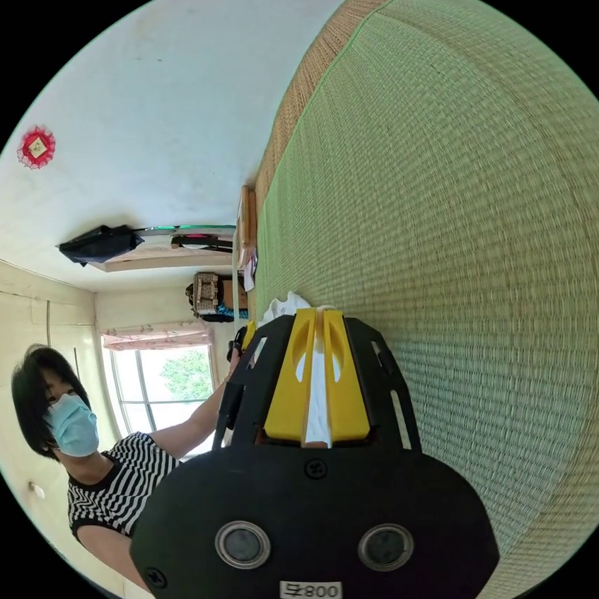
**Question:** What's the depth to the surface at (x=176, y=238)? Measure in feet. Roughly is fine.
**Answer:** 5

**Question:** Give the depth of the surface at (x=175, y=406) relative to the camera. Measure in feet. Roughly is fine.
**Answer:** 10

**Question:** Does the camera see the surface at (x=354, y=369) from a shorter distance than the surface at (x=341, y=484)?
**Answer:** No.

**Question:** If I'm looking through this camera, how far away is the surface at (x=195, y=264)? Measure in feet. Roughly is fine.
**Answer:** 7

